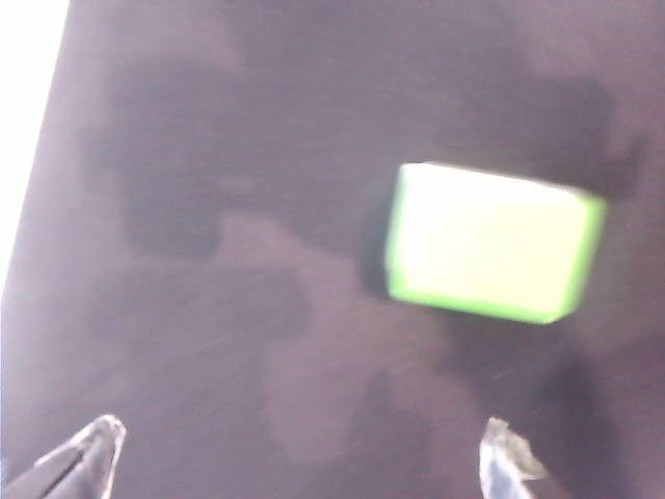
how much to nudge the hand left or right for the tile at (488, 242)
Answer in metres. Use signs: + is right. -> 0.047
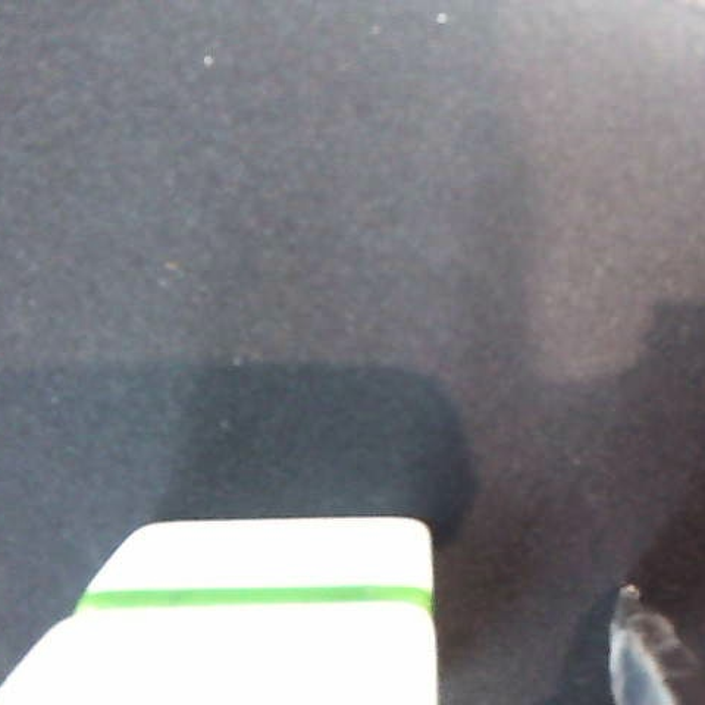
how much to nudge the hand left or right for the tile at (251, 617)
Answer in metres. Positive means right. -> -0.011
